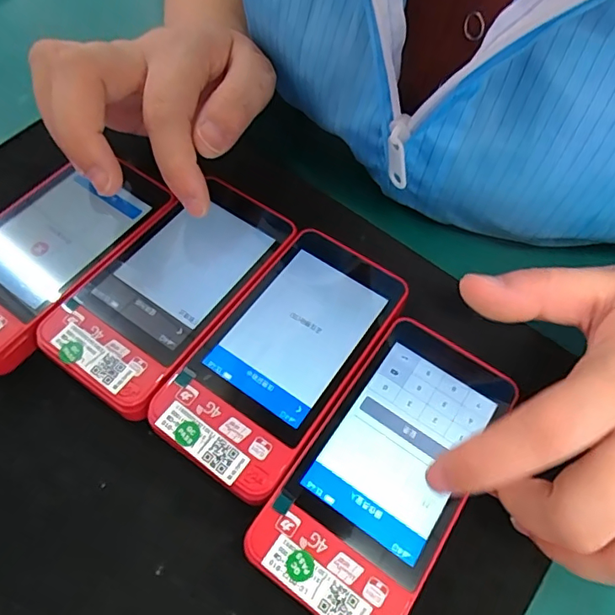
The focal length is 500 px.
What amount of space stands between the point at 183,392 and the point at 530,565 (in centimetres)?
15.3

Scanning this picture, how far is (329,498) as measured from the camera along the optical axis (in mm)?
186

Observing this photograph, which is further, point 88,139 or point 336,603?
point 88,139

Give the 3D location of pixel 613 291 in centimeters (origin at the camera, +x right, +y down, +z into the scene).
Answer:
(11.4, -0.6, 18.5)

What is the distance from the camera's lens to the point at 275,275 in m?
0.23

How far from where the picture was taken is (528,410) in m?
0.16

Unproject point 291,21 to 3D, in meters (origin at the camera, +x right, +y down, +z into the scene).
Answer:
(-0.008, -0.132, 0.230)

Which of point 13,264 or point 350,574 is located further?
point 13,264

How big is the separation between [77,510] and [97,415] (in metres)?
0.04

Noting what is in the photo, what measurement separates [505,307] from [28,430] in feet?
0.67

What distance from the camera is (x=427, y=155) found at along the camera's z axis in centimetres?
22.1

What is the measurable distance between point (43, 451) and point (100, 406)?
1.13 inches

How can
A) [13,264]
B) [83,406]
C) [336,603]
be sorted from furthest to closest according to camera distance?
1. [13,264]
2. [83,406]
3. [336,603]

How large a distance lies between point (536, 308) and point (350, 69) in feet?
0.43

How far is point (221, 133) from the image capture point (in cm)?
21.9

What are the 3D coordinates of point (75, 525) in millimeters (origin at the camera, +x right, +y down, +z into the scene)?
(-92, 86, 196)

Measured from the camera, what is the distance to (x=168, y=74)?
213 mm

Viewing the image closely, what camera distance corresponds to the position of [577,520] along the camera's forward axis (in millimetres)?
153

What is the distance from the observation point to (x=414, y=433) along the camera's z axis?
199mm

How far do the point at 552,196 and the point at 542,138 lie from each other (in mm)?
27

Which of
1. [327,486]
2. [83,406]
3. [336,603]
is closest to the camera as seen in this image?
[336,603]

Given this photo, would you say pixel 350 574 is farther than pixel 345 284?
No

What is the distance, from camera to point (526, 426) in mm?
153
